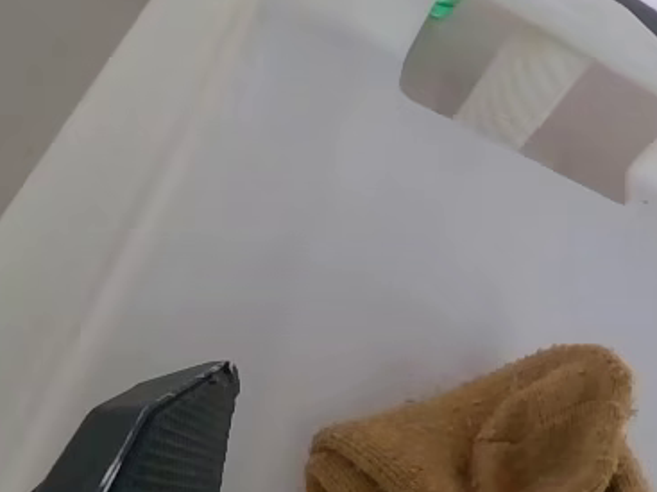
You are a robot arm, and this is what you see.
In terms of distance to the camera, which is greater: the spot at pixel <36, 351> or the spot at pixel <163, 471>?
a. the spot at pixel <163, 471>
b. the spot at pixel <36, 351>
b.
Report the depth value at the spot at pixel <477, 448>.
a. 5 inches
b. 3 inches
a.
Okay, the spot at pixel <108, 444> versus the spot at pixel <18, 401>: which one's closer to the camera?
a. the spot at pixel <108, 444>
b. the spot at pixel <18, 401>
a.
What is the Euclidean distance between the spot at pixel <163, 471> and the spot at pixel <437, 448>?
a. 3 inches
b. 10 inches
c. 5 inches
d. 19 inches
a.
